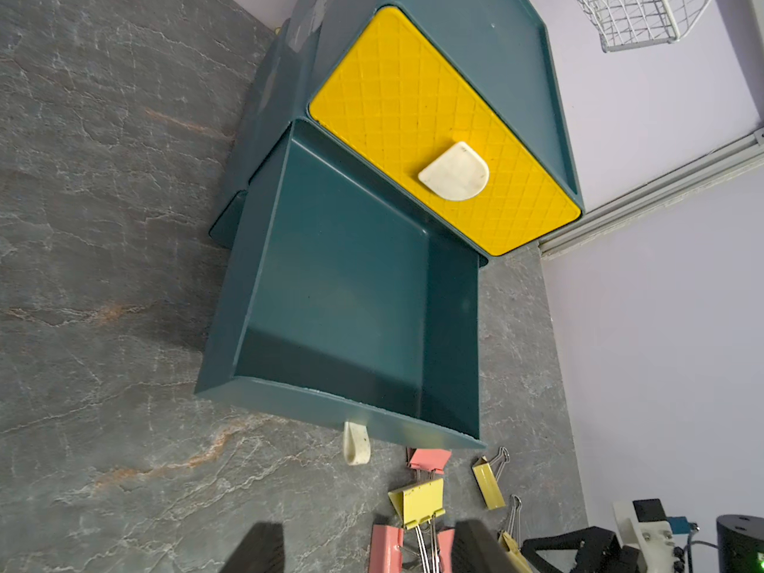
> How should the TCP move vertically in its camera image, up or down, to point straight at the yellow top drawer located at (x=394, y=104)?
up
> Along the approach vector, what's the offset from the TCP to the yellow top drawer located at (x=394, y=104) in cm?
17.5
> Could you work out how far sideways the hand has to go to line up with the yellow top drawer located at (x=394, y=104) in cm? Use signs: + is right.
1.7
